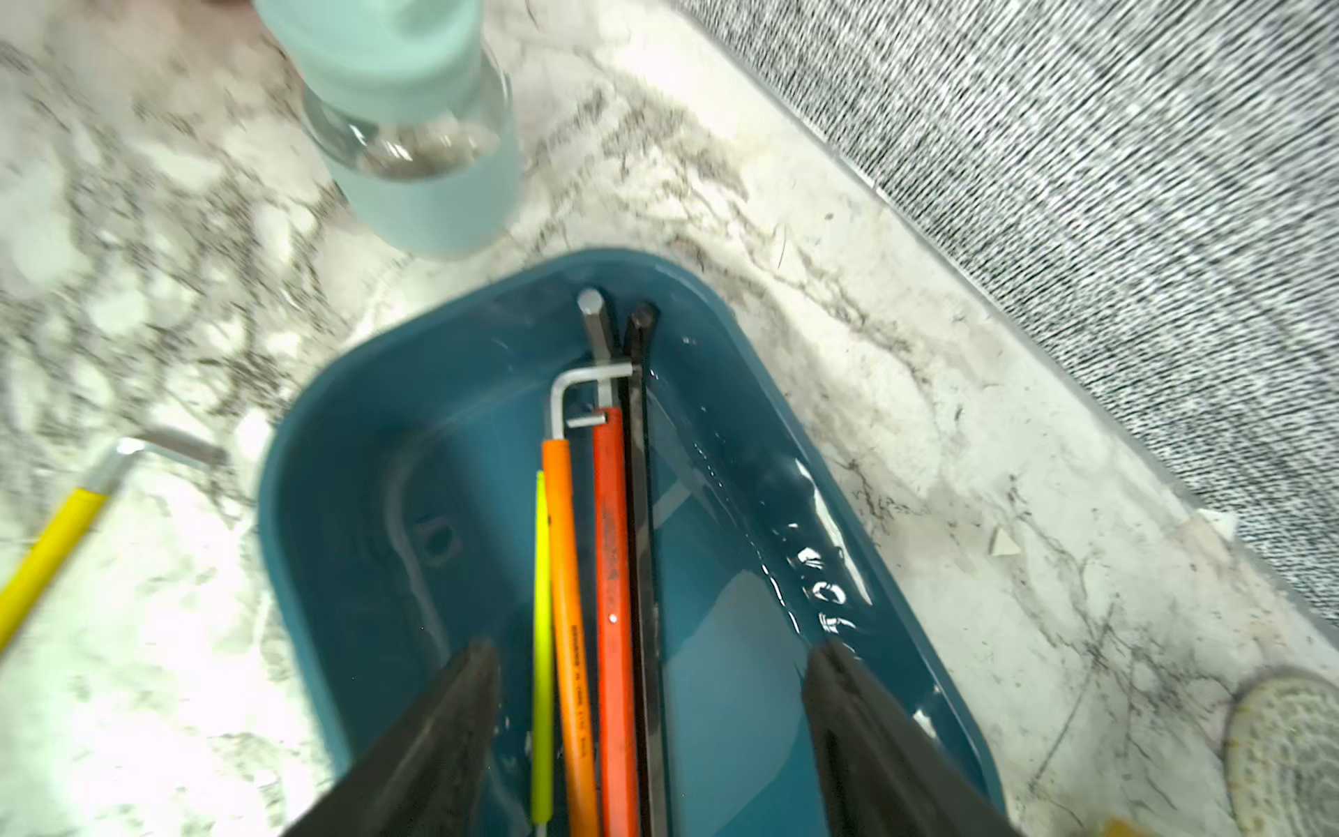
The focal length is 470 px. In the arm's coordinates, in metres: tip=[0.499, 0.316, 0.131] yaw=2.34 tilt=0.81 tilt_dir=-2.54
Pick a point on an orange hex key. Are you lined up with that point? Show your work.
Orange hex key: pixel (570, 616)
Spot straight below the gripper: (613, 631)
Error right in the picture ≈ -0.018 m
Error up in the picture ≈ 0.005 m
Picture right, in the arm's axes = (cos(yaw), sin(yaw)) = (cos(2.34), sin(2.34)) = (-0.696, 0.718)
Picture up, in the arm's axes = (-sin(yaw), cos(yaw)) = (-0.718, -0.696)
Move = error right · picture right + error up · picture up = -0.018 · (-0.696, 0.718) + 0.005 · (-0.718, -0.696) = (0.009, -0.016) m
Target = tip + move = (0.499, 0.316) + (0.009, -0.016) = (0.508, 0.300) m
Length of the move = √(0.009² + (-0.016)²) = 0.018 m
Lined up (within 0.02 m)? 0.018 < 0.02, so yes
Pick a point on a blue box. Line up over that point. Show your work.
Blue box: pixel (340, 449)
Spot straight below the gripper: (613, 631)
Error right in the picture ≈ -0.103 m
Error up in the picture ≈ 0.059 m
Picture right, in the arm's axes = (cos(yaw), sin(yaw)) = (cos(2.34), sin(2.34)) = (-0.696, 0.718)
Picture up, in the arm's axes = (-sin(yaw), cos(yaw)) = (-0.718, -0.696)
Move = error right · picture right + error up · picture up = -0.103 · (-0.696, 0.718) + 0.059 · (-0.718, -0.696) = (0.029, -0.115) m
Target = tip + move = (0.499, 0.316) + (0.029, -0.115) = (0.528, 0.201) m
Length of the move = √(0.029² + (-0.115)²) = 0.119 m
Lined up before the move (within 0.02 m)? 0.119 ≥ 0.02, so no
